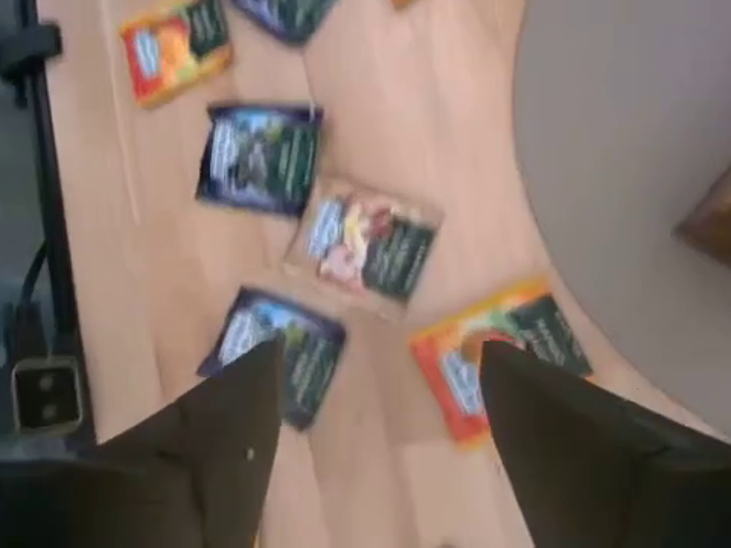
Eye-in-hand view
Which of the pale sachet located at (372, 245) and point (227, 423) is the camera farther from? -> Farther: the pale sachet located at (372, 245)
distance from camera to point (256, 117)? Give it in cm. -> 29.1 cm or so.
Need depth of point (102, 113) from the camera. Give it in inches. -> The camera is 13.2 in from point (102, 113).
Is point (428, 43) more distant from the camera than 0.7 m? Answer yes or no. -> No
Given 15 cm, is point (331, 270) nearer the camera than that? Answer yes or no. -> No
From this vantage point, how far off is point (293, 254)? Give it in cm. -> About 28.6 cm from the camera.
